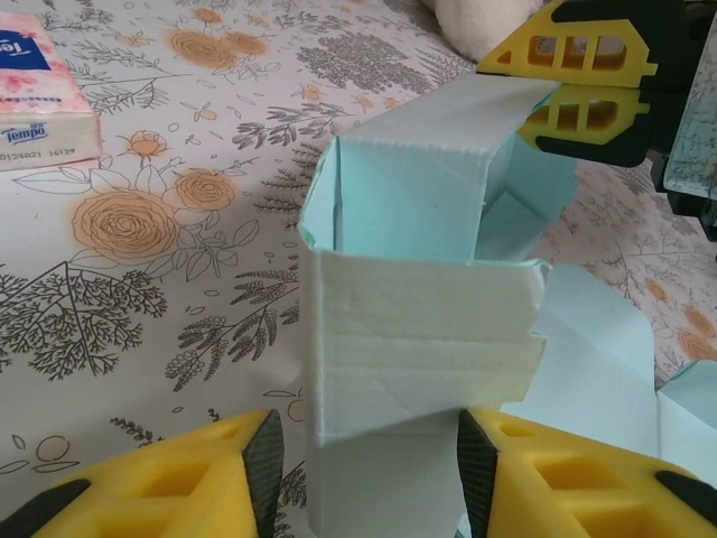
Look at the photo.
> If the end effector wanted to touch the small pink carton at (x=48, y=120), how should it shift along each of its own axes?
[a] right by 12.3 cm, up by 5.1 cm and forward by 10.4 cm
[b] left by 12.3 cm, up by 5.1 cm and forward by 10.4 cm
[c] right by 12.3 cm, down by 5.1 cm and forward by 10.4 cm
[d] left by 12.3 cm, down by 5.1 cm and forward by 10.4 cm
[b] left by 12.3 cm, up by 5.1 cm and forward by 10.4 cm
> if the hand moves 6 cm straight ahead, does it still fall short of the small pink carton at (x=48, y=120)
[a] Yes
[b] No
[a] Yes
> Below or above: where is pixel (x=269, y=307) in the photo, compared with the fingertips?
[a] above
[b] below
[a] above
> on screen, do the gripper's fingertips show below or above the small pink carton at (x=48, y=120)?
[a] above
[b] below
[b] below
